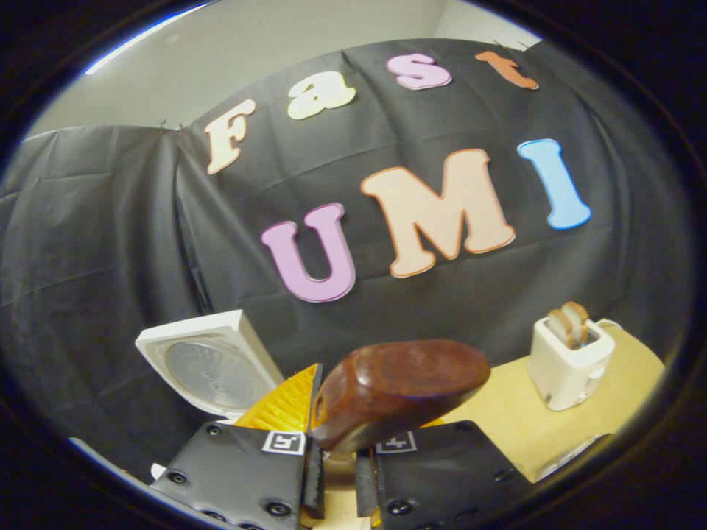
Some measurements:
Please estimate how far the point at (265, 240) lies from the spoon seen at (400, 391). [cm]
Answer:
Roughly 74.2 centimetres in a straight line.
How far is the spoon seen at (400, 391) from me, looking through this camera, in cm?
Answer:
The depth is 4.2 centimetres.
Is the point at (306, 402) at less than 19 centimetres from the camera? Return a boolean.
Answer:
true
Please tell me whether the point at (231, 109) or the point at (507, 314) is farther from the camera.
Answer:
I think the point at (231, 109).
What is the distance between the camera and the point at (403, 306), in cm?
Answer:
62.9 centimetres or so.
Depth estimate for the point at (328, 250), please. [cm]
Answer:
Depth: 66.2 centimetres.
Is the point at (520, 329) set back farther from the camera than the point at (265, 240)? Return a boolean.
Answer:
false
